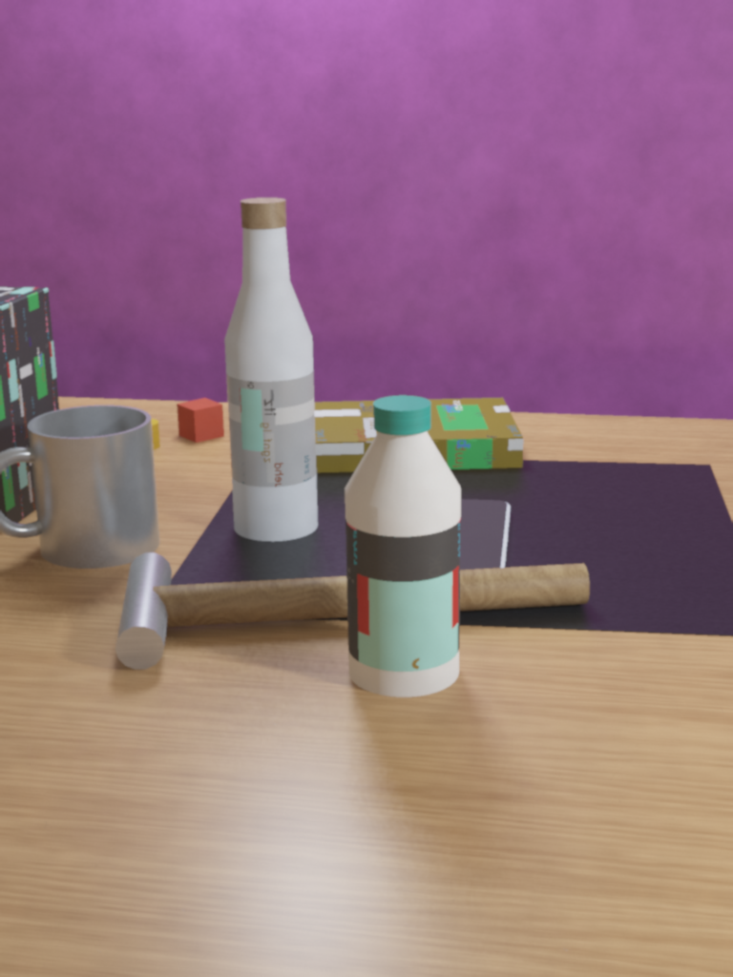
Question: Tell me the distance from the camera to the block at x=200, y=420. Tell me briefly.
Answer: Around 45.0 inches.

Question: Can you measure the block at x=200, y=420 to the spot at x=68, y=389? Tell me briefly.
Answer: ~15.9 inches

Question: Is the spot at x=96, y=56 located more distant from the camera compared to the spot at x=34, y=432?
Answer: yes

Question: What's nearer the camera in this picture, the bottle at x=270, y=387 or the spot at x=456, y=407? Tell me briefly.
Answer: The bottle at x=270, y=387, by the look of it.

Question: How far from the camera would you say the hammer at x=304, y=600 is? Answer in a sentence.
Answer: It's 30.6 inches away.

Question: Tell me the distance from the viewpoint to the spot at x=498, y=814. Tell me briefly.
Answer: 23.4 inches or so.

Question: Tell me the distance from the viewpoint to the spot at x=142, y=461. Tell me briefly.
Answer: 34.5 inches or so.

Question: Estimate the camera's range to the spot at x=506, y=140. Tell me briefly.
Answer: 52.0 inches, roughly.

